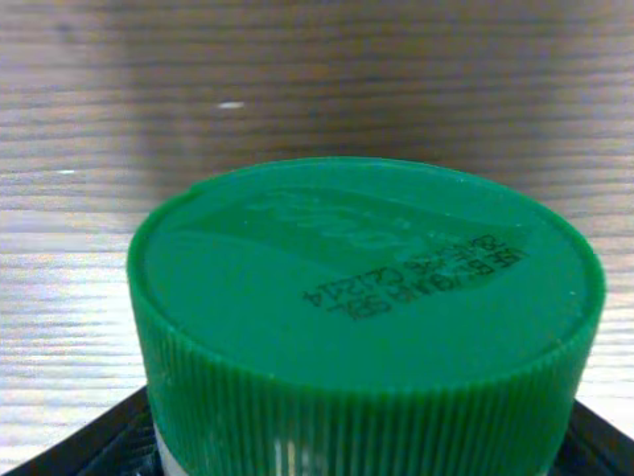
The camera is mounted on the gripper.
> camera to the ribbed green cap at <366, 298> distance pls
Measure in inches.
roughly 2.4 inches
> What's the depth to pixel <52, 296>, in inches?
roughly 4.8 inches
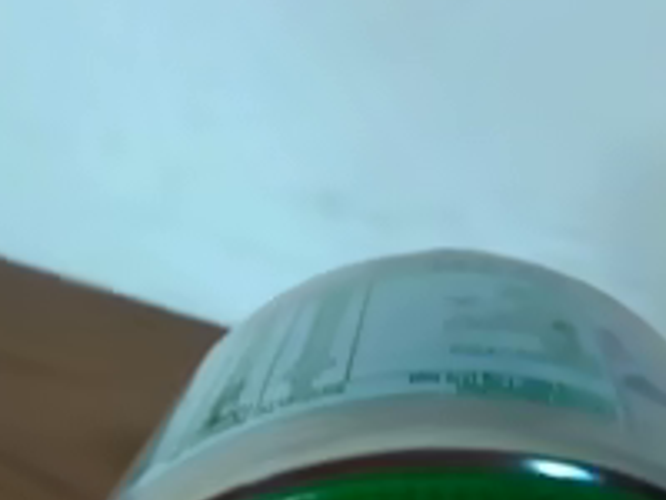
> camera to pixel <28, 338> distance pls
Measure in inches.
roughly 28.6 inches
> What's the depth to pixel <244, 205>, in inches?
roughly 23.8 inches
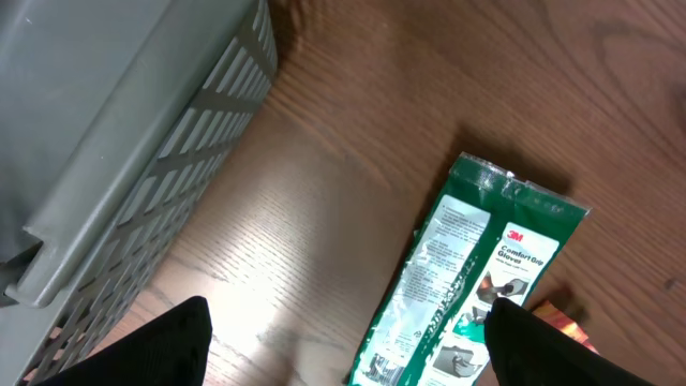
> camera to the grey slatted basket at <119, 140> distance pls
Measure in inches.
roughly 5.4 inches
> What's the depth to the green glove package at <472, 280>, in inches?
roughly 13.9 inches
